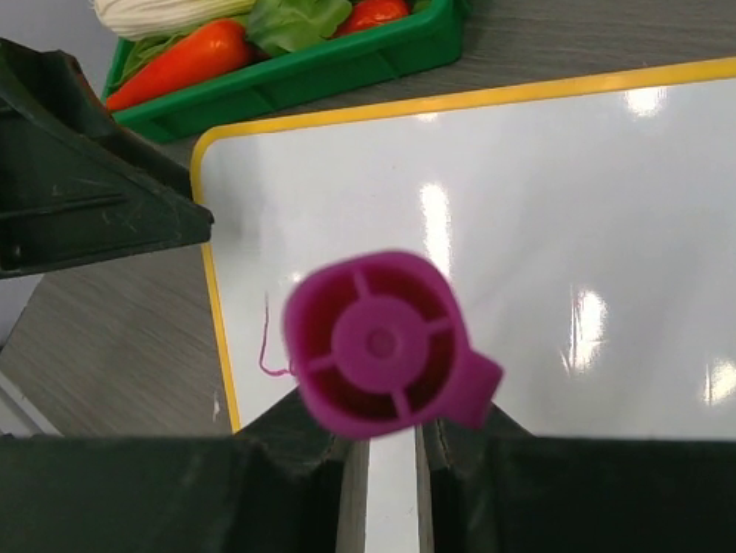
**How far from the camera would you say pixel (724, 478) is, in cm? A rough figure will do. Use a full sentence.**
Pixel (724, 478) has a depth from the camera of 3 centimeters.

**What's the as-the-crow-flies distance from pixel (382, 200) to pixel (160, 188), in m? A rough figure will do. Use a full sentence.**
Measured in 3D, the distance from pixel (382, 200) to pixel (160, 188) is 0.09 meters.

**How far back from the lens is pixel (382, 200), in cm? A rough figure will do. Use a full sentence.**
From the lens, pixel (382, 200) is about 24 centimeters away.

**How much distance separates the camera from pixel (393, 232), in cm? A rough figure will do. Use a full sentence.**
Seen from the camera, pixel (393, 232) lies at a depth of 24 centimeters.

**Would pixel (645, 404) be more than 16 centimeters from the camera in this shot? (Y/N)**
Y

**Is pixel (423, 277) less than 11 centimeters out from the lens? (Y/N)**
Y

